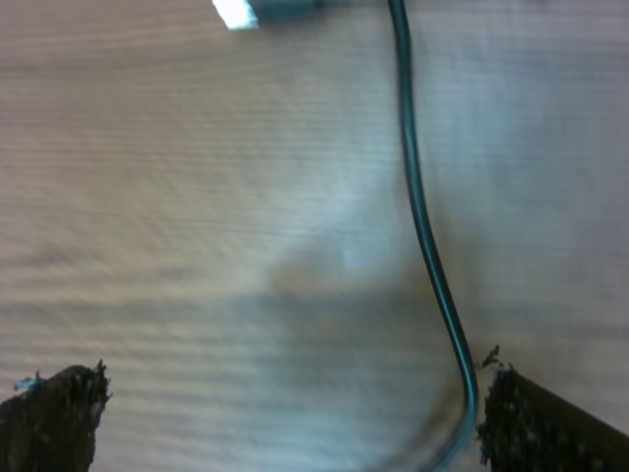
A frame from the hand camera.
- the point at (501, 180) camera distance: 0.156 metres
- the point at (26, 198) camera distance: 0.205 metres
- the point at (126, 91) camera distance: 0.190 metres
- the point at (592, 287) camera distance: 0.150 metres
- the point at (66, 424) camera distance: 0.078 metres
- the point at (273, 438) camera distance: 0.179 metres
